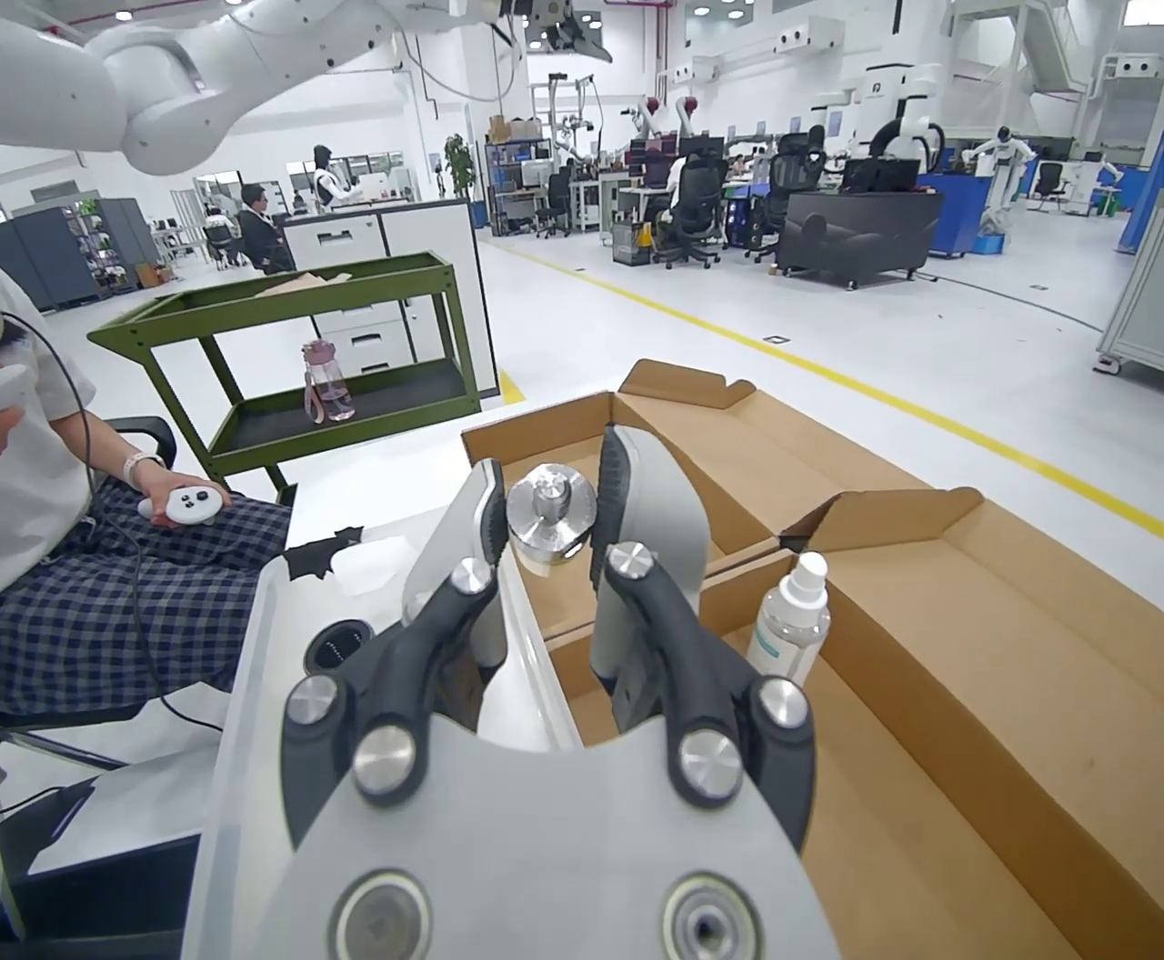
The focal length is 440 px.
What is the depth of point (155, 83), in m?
0.383
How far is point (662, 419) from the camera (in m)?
0.534
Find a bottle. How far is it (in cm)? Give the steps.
Position in the image: (791, 619)
Edge pixels: (761, 604), (829, 627)
Apparent span = √((829 − 761)² + (627 − 604)²) = 72 px
Actual span ≈ 4.0 cm
Distance from the camera = focal length × actual span / apparent span = 440 × 4.0 / 72 = 24.4 cm
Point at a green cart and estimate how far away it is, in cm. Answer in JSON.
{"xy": [304, 311], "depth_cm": 89.3}
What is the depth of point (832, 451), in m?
0.544
